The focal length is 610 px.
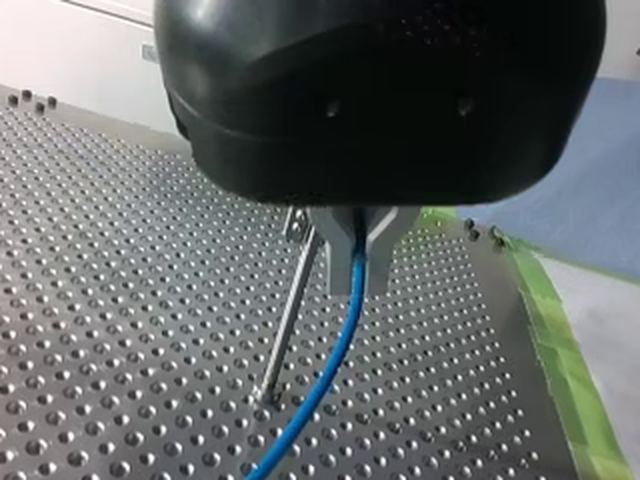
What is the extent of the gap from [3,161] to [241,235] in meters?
0.217

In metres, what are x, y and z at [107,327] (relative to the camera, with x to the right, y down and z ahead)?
(-0.131, 0.054, 0.371)

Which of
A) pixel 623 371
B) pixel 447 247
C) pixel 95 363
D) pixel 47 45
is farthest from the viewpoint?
pixel 47 45

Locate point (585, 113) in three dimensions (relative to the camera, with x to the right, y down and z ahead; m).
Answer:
(0.443, -0.212, 1.037)

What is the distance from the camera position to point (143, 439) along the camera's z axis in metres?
0.302

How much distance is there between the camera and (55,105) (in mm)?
685

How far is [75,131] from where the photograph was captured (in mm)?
637

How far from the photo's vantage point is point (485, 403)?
413 mm

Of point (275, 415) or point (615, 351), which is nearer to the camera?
point (275, 415)

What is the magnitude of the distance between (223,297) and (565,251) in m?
0.591

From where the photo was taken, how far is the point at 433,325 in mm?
484

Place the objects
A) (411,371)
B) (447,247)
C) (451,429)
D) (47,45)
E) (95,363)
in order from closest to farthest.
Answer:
1. (95,363)
2. (451,429)
3. (411,371)
4. (447,247)
5. (47,45)

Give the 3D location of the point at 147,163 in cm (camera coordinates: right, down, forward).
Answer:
(-17.5, -7.8, 61.4)

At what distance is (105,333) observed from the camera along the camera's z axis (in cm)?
36.5

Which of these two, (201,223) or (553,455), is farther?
(201,223)

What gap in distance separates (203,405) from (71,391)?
0.070m

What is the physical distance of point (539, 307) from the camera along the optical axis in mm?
571

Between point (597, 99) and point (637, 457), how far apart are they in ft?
2.606

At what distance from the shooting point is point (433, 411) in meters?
0.387

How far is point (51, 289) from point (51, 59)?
0.845m

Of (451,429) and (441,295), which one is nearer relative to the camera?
(451,429)

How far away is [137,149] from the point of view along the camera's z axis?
639 mm

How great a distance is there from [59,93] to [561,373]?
0.995m
